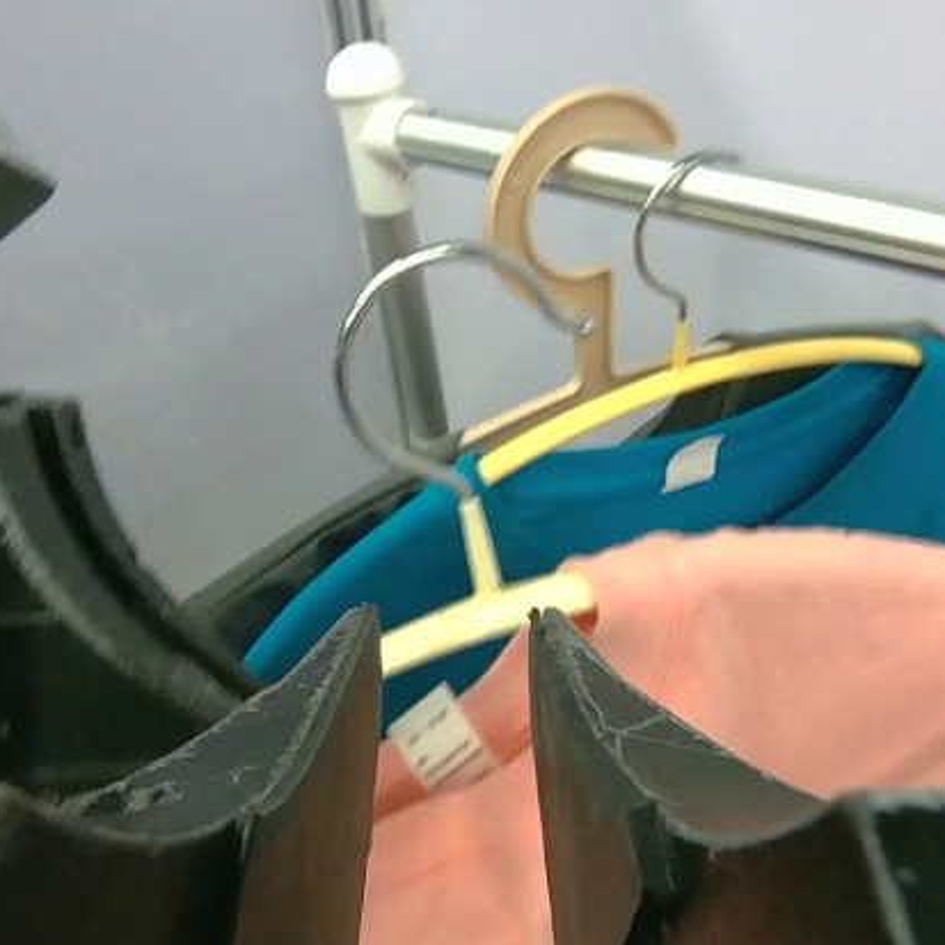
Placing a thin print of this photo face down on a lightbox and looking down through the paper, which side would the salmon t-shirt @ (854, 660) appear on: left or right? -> left
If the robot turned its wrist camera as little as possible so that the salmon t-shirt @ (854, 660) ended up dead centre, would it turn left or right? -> right
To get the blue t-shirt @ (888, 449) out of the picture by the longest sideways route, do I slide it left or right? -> left
